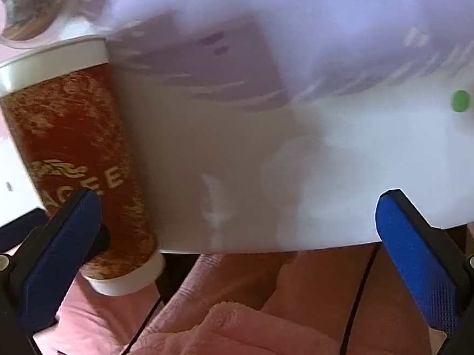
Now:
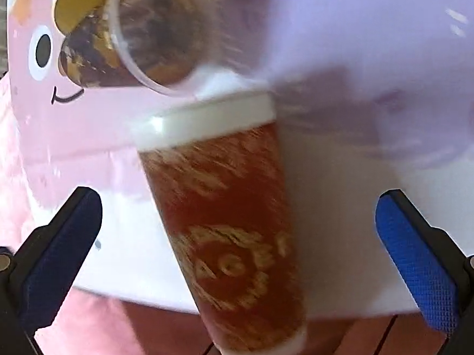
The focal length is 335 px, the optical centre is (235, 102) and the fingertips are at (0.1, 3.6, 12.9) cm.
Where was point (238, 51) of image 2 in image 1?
[88, 1]
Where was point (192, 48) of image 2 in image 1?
[55, 2]
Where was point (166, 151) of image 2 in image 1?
[7, 97]
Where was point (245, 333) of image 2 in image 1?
[97, 262]
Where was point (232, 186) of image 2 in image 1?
[55, 125]
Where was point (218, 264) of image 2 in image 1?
[57, 194]
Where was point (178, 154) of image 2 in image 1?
[14, 100]
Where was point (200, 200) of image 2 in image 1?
[34, 139]
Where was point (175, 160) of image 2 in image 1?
[14, 104]
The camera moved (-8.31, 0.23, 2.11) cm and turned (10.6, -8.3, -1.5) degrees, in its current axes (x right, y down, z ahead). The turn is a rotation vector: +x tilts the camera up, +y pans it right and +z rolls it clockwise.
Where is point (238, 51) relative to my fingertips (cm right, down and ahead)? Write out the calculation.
Same point in image 1: (88, 1)
Lens distortion: too large to triangulate
Depth ≈ 25.5 cm
Right of the camera = (x - centre x) × depth / focal length = (238 - 235) × 25.5 / 335 = 0.2 cm
Down from the camera = (y - centre y) × depth / focal length = (51 - 102) × 25.5 / 335 = -3.9 cm
Offset = (right, down, depth) - fingertips = (0.2, -3.9, 25.5) - (0.1, 3.6, 12.9) = (0.1, -7.5, 12.6) cm
Between the fingers? no
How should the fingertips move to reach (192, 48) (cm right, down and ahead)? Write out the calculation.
Same point in image 1: (55, 2)
Lens distortion: too large to triangulate
Depth ≈ 24.6 cm
Right of the camera = (x - centre x) × depth / focal length = (192 - 235) × 24.6 / 335 = -3.2 cm
Down from the camera = (y - centre y) × depth / focal length = (48 - 102) × 24.6 / 335 = -4.0 cm
Offset = (right, down, depth) - fingertips = (-3.2, -4.0, 24.6) - (0.1, 3.6, 12.9) = (-3.3, -7.6, 11.7) cm
Between the fingers? no
